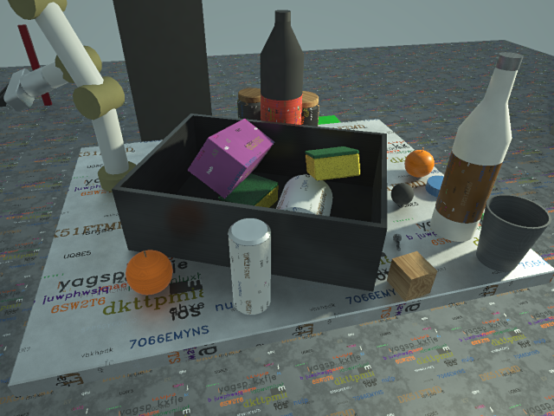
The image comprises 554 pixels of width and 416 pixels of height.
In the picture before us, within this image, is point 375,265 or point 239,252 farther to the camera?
point 375,265

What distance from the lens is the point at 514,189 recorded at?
2.465 meters

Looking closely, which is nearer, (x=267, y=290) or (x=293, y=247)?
(x=267, y=290)

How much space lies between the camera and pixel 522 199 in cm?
62.2

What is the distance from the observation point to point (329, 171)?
62.4 cm

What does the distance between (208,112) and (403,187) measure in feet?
6.576

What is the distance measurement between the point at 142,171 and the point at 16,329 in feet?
4.407

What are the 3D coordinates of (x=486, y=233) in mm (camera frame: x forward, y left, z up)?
(609, -323, -39)

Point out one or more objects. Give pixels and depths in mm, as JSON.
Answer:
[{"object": "ball", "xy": [402, 193], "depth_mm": 745}, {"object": "cup", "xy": [506, 237], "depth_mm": 581}, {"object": "box", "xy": [230, 157], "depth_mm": 615}, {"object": "bottle", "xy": [476, 157], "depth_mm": 595}]

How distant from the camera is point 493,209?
2.087 feet

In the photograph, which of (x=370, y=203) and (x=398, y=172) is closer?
(x=370, y=203)

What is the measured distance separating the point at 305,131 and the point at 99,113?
14.91 inches

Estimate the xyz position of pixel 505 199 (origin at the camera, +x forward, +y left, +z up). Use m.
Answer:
(0.631, -0.364, 0.013)

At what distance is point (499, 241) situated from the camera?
1.949 ft

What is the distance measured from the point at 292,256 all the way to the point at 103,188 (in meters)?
0.442

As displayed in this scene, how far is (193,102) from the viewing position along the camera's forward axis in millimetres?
2483

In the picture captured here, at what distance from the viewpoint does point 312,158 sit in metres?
0.629

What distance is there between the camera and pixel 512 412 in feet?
4.345
